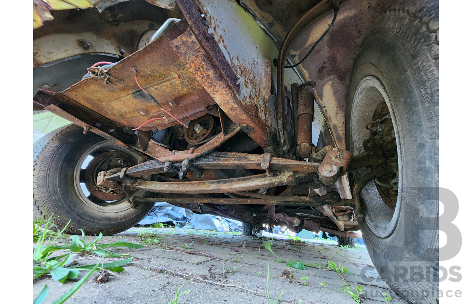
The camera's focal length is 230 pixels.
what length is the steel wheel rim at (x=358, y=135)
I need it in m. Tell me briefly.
It's 0.438 m long.
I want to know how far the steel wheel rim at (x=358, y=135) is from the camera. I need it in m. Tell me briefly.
It's about 0.678 m away.
